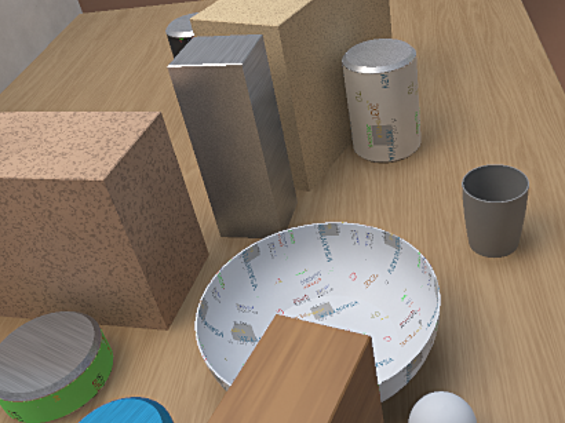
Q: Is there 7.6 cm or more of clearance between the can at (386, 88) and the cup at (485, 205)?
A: yes
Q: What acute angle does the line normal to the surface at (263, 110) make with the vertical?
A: 90°
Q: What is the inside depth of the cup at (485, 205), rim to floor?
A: 5.8 cm
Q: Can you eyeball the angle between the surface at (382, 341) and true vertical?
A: 90°
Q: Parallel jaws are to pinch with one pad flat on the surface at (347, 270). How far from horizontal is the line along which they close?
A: 44°
